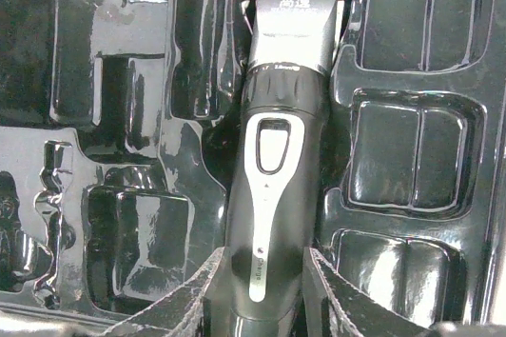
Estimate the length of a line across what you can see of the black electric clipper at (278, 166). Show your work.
Actual size ≈ 3.5 cm
Edges: (237, 161), (319, 171)
Size in the image = sqrt((319 - 237)^2 + (171 - 161)^2) = 83 px
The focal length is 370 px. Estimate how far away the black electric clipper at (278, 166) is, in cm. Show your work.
Distance = focal length * actual size / size in the image = 370 * 3.5 / 83 = 15.6 cm
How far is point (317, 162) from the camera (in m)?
0.161
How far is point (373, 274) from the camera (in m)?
0.167
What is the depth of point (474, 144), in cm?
15.3
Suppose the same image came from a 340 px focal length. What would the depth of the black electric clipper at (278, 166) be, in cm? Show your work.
Distance = focal length * actual size / size in the image = 340 * 3.5 / 83 = 14.3 cm
